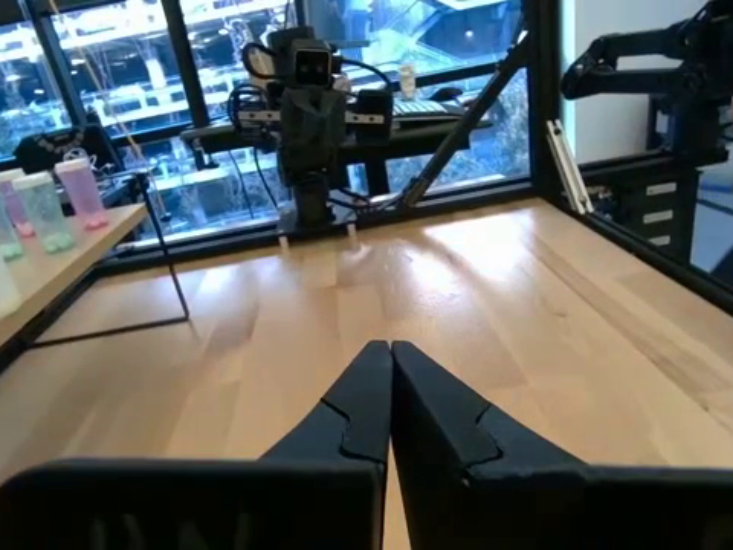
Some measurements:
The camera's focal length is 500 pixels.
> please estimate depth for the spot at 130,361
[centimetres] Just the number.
51.2
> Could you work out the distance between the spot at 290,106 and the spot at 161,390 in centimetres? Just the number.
34.5
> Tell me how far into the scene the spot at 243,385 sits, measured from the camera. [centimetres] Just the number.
43.8
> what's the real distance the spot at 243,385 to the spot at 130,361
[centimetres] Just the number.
15.8
